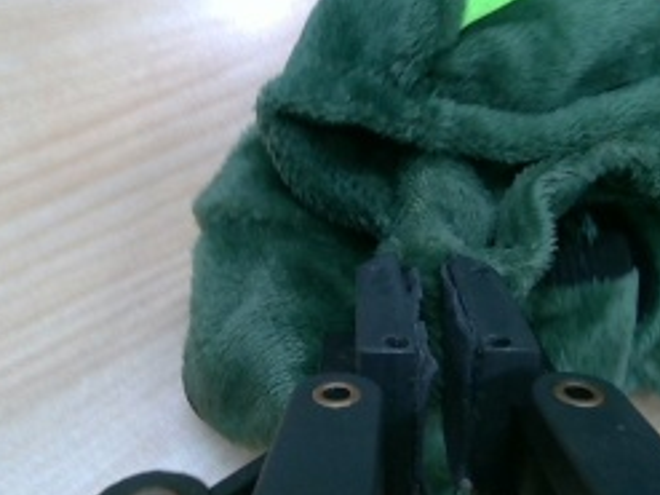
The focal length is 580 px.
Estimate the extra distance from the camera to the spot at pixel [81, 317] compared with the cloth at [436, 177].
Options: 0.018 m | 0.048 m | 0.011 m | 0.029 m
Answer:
0.048 m
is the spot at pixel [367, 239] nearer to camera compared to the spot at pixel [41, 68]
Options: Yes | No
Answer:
Yes
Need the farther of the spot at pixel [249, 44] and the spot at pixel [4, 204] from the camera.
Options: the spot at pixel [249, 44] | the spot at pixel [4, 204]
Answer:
the spot at pixel [249, 44]
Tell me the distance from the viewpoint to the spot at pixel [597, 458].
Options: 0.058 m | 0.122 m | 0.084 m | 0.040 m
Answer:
0.058 m
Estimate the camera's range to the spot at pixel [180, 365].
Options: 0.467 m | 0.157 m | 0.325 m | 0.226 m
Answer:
0.157 m
